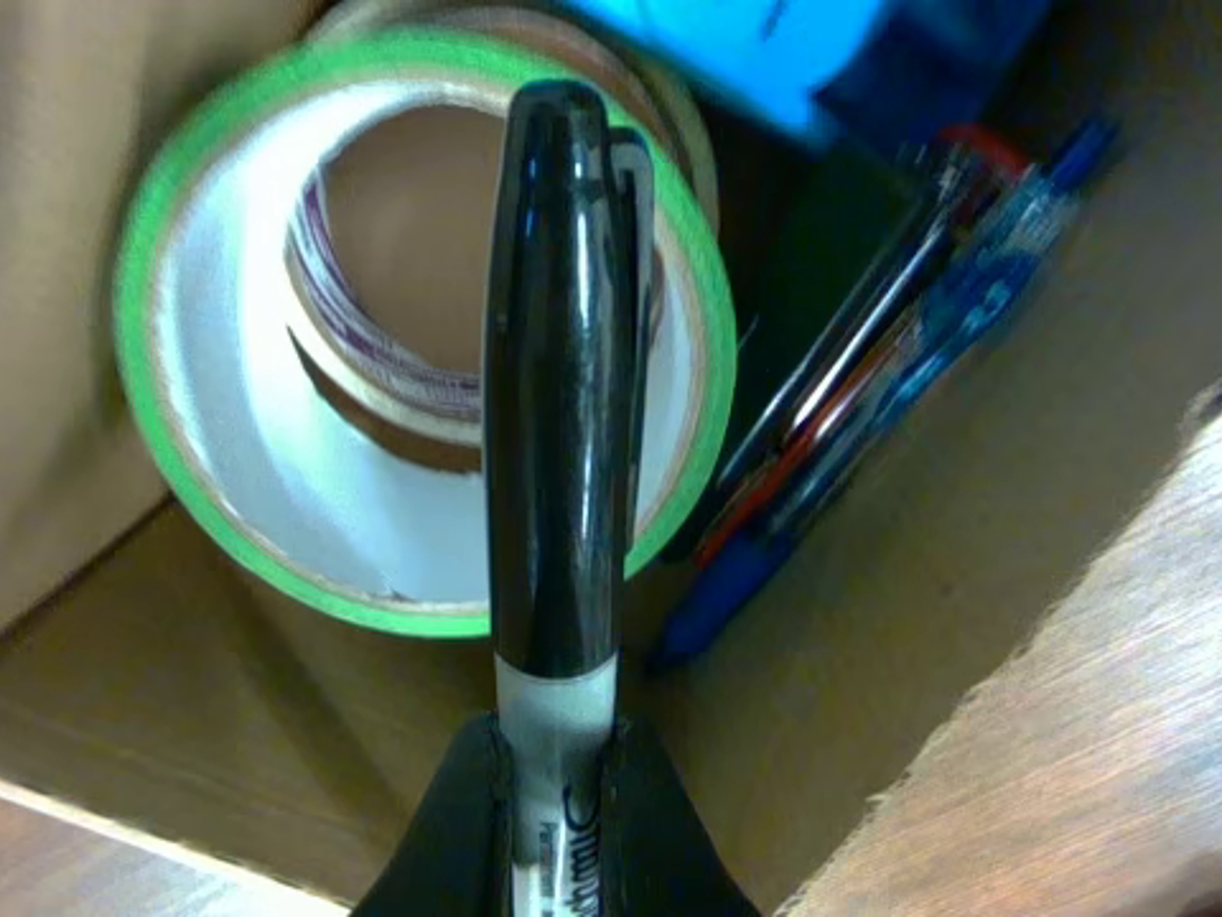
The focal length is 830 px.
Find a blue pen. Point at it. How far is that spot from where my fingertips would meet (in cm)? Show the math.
Where the fingertips would meet: at (556, 753), depth ~ 9.5 cm
Blue pen: at (983, 281), depth ~ 13.3 cm
Ahead = object depth - fingertip depth = 13.3 - 9.5 = 3.8 cm
Right of the fingertips ~ 6.9 cm
Down from the fingertips ~ -6.3 cm
Straight-line distance = sqrt(ahead**2 + right**2 + down**2) = sqrt(3.8**2 + 6.9**2 + (-6.3)**2) = 10.1 cm
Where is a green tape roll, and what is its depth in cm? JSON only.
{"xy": [413, 54], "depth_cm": 10.6}
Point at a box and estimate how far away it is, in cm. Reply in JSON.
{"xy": [1024, 610], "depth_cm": 10.4}
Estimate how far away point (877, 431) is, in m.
0.151
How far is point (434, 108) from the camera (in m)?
0.173
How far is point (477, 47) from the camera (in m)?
0.106
